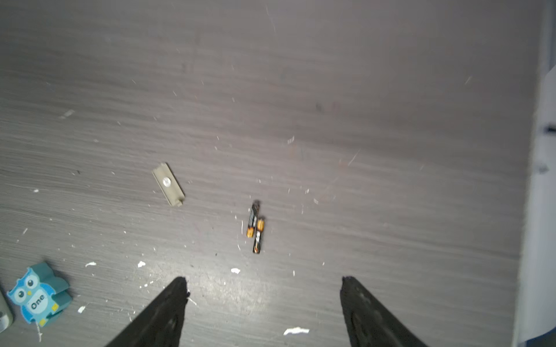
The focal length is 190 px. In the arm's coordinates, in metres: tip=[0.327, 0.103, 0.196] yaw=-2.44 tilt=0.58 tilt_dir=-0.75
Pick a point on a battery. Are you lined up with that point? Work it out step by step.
Battery: pixel (261, 219)
Spot straight below the gripper: (273, 228)
Offset right in the picture ≈ -0.017 m
Offset up in the picture ≈ 0.012 m
Picture right, in the arm's axes = (cos(yaw), sin(yaw)) = (cos(-2.44), sin(-2.44)) = (-0.764, -0.645)
Picture up, in the arm's axes = (-sin(yaw), cos(yaw)) = (0.645, -0.764)
Move = offset right · picture right + offset up · picture up = -0.017 · (-0.764, -0.645) + 0.012 · (0.645, -0.764) = (0.021, 0.002) m
Goal = tip + move = (0.327, 0.103) + (0.021, 0.002) = (0.348, 0.105) m
Distance to move = √(0.021² + 0.002²) = 0.021 m
Lined up (within 0.02 m)? 0.021 ≥ 0.02, so no
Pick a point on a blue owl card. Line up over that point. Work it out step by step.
Blue owl card: pixel (39, 293)
Spot straight below the gripper: (273, 228)
Offset right in the picture ≈ -0.322 m
Offset up in the picture ≈ -0.080 m
Picture right, in the arm's axes = (cos(yaw), sin(yaw)) = (cos(-2.44), sin(-2.44)) = (-0.764, -0.645)
Picture up, in the arm's axes = (-sin(yaw), cos(yaw)) = (0.645, -0.764)
Move = offset right · picture right + offset up · picture up = -0.322 · (-0.764, -0.645) + (-0.080) · (0.645, -0.764) = (0.194, 0.269) m
Goal = tip + move = (0.327, 0.103) + (0.194, 0.269) = (0.521, 0.372) m
Distance to move = √(0.194² + 0.269²) = 0.332 m
Lined up before moving (within 0.02 m)? 0.332 ≥ 0.02, so no
